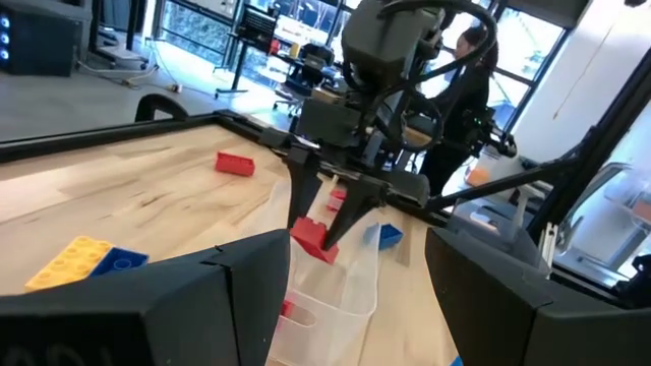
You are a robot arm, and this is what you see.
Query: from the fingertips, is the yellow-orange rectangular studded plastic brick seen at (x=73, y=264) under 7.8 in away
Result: no
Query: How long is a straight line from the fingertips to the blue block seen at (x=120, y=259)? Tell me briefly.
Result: I'd put it at 10.5 in.
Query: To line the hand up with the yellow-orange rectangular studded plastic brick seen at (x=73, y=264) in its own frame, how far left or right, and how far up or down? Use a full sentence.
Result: The gripper should go 8.7 in to the left and 3.8 in down.
